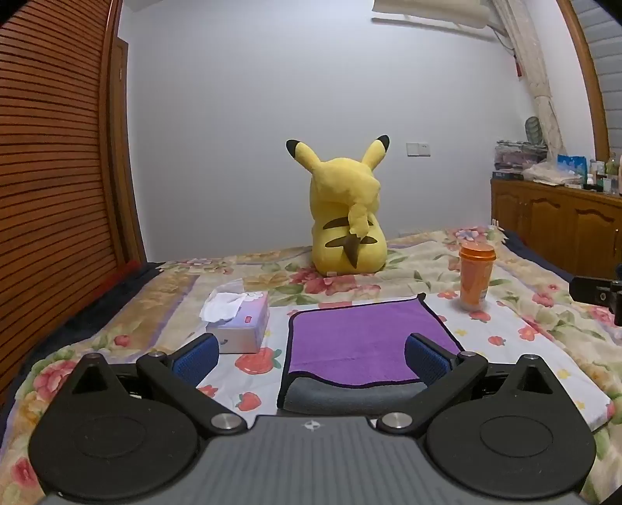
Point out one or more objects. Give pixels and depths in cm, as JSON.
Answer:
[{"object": "yellow plush", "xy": [348, 218], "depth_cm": 79.5}, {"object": "orange cup", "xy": [476, 278], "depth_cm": 51.4}, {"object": "purple towel", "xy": [366, 334], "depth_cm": 50.6}, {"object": "tissue box", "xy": [239, 323], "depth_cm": 47.1}]

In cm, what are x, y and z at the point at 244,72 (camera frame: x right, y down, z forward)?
(-44.4, -124.9, 149.6)

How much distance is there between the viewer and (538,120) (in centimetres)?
138.8

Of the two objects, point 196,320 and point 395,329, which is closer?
point 395,329

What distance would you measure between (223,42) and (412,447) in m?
2.142

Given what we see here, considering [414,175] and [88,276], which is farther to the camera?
[414,175]

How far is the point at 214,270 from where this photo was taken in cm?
97.0

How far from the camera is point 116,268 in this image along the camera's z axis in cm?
81.7

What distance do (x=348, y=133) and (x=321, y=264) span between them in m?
1.175

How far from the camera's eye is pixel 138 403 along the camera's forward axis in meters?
0.061

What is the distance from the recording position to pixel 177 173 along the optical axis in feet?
5.503

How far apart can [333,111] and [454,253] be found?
3.953ft

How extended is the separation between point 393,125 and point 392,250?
1.087m

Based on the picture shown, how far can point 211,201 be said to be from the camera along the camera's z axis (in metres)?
1.755

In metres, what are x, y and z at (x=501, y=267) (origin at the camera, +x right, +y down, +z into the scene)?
(0.599, -0.005, 0.787)

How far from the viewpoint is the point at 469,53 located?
1454 millimetres

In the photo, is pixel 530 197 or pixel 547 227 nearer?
pixel 547 227

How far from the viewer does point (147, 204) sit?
5.675 ft
